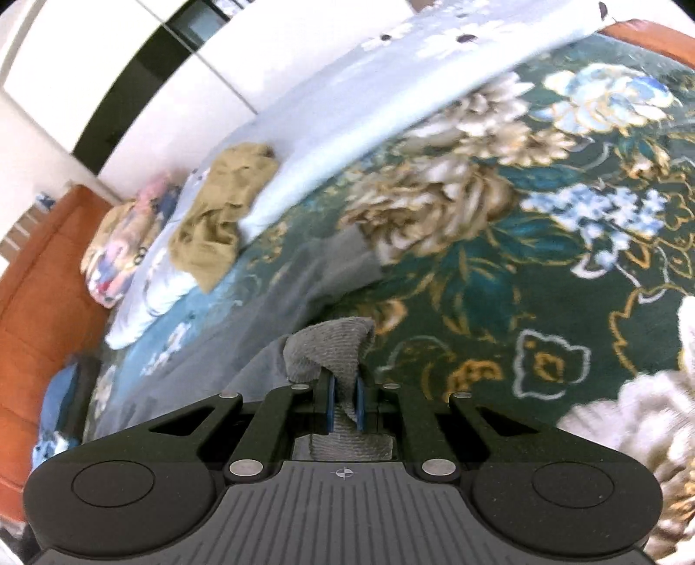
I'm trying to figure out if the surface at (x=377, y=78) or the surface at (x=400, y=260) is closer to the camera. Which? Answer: The surface at (x=400, y=260)
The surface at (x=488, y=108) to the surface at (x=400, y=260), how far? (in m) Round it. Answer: Roughly 0.27 m
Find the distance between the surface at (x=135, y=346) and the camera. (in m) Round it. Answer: Roughly 0.76 m
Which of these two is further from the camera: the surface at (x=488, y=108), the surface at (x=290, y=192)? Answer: The surface at (x=290, y=192)
